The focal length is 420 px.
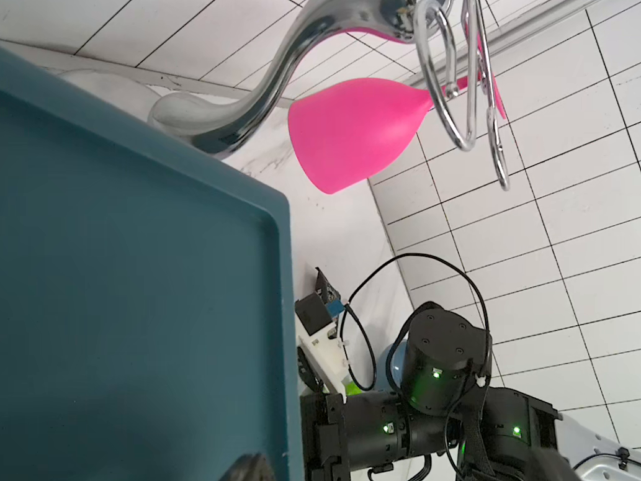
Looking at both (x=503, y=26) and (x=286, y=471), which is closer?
(x=286, y=471)

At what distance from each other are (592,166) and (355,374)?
49.3 cm

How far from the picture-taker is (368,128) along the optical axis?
0.350 metres

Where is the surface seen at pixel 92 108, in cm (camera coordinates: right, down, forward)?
(-5.2, -2.9, 10.6)

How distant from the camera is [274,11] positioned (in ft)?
1.440

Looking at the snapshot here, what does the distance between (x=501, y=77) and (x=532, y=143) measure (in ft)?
0.397

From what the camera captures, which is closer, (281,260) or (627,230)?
(281,260)

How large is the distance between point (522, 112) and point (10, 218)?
2.405ft

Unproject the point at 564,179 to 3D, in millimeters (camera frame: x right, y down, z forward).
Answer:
(416, -96, 651)

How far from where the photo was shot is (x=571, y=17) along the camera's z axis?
0.610 meters

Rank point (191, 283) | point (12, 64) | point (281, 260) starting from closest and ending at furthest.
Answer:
point (12, 64), point (191, 283), point (281, 260)

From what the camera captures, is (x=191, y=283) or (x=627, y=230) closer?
(x=191, y=283)

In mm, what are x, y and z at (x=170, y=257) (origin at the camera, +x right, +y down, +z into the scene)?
(-39, 4, 119)

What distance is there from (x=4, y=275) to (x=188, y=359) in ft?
0.139

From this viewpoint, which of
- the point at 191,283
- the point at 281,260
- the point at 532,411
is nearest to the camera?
the point at 191,283

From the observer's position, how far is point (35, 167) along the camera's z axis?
0.101m

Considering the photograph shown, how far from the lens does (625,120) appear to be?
0.597m

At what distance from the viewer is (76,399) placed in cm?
9.6

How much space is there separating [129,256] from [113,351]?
0.85 inches

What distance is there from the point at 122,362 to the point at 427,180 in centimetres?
71.4

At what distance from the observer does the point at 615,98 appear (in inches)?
23.52

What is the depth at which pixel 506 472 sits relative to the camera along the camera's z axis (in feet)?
0.977

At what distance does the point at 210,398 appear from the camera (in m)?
0.116
